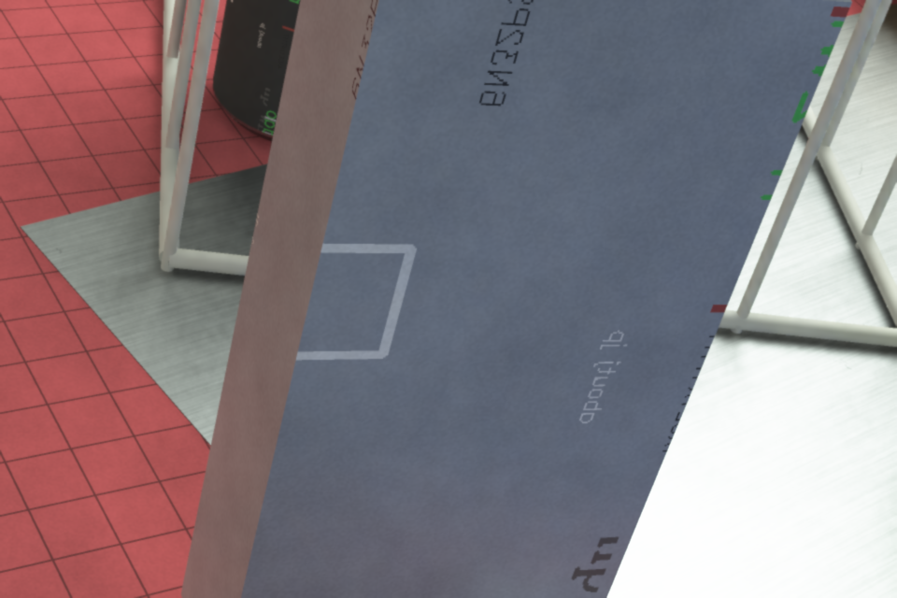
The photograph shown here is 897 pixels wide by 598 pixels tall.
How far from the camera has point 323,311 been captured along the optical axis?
0.311 metres

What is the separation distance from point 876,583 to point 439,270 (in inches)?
7.88

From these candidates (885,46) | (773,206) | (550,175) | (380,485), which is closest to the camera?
(550,175)

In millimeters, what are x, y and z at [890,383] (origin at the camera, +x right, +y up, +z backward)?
(129, -25, -529)

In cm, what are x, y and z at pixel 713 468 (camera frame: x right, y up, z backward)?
(7.0, -4.5, -48.1)

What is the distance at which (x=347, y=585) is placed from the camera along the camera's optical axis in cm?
36.0

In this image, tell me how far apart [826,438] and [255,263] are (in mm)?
218

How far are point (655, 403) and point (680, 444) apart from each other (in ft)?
0.456

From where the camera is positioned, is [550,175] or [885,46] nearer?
[550,175]

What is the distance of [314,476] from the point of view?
1.107ft

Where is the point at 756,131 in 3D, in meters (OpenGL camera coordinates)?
(0.053, 0.029, -0.312)

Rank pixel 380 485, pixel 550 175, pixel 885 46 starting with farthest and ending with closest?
pixel 885 46
pixel 380 485
pixel 550 175

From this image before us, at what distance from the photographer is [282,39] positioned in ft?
1.734

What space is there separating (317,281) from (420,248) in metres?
0.018

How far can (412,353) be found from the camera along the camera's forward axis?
0.324 metres

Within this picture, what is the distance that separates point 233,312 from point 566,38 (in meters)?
0.218

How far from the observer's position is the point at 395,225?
0.995 feet

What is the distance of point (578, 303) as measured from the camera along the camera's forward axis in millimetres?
327

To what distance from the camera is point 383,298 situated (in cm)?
31.3

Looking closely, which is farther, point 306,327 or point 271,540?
point 271,540

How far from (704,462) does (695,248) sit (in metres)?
0.167

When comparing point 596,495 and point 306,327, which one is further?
point 596,495

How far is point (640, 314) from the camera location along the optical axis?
0.333 m
